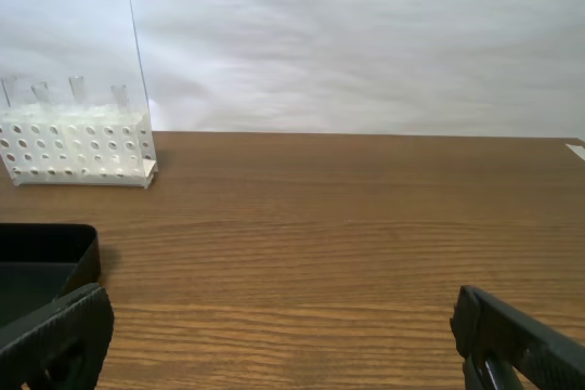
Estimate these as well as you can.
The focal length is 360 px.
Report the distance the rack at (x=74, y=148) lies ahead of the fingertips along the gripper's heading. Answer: 315 mm
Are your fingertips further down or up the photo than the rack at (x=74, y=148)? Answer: down
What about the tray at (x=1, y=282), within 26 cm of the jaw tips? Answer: no
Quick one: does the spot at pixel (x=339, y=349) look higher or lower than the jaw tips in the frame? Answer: lower
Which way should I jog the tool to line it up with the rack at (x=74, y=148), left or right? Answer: left
